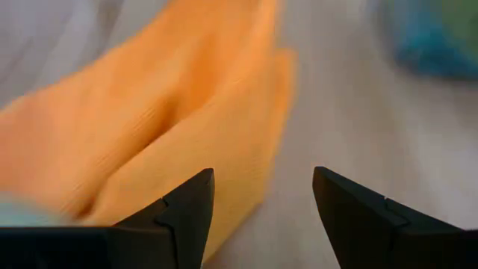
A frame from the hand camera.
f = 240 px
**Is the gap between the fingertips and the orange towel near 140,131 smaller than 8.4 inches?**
yes

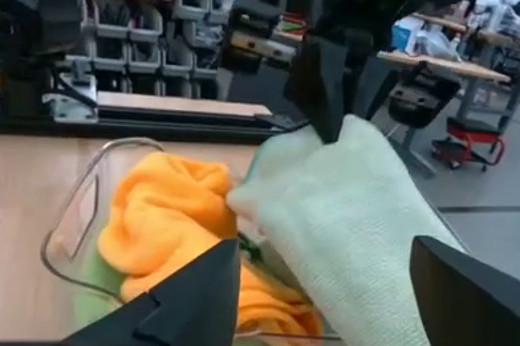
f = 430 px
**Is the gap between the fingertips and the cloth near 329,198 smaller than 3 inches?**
no

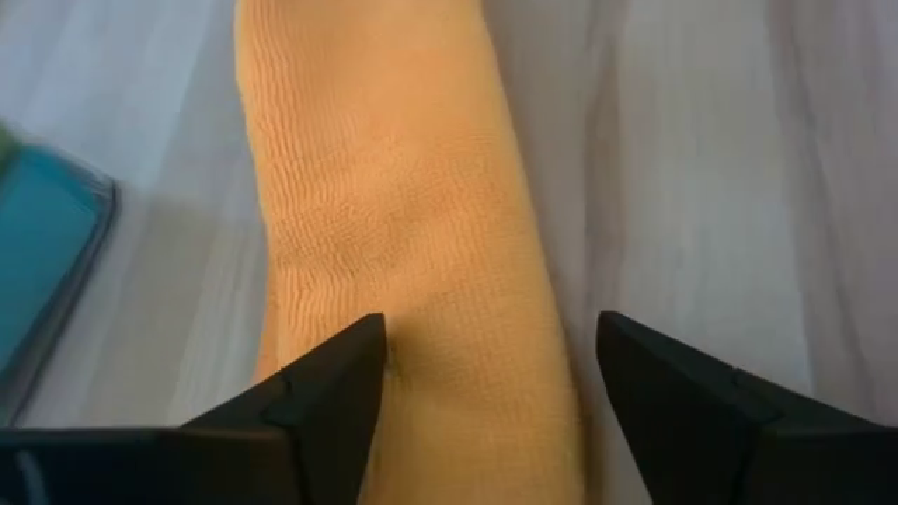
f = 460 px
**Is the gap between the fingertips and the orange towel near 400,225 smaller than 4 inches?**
yes

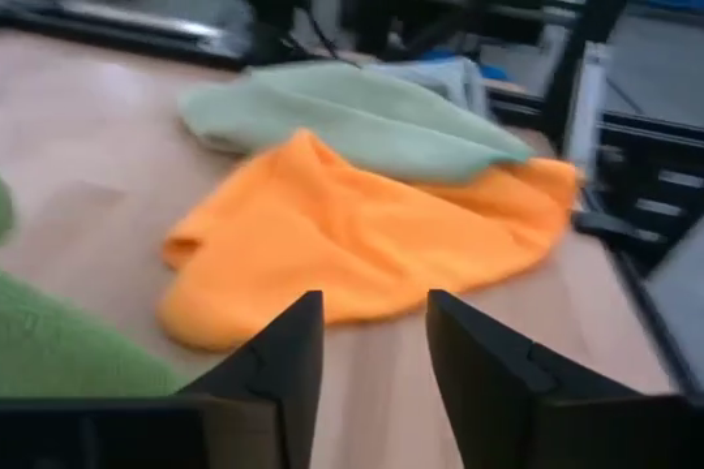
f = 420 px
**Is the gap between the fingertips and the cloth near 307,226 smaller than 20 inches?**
yes

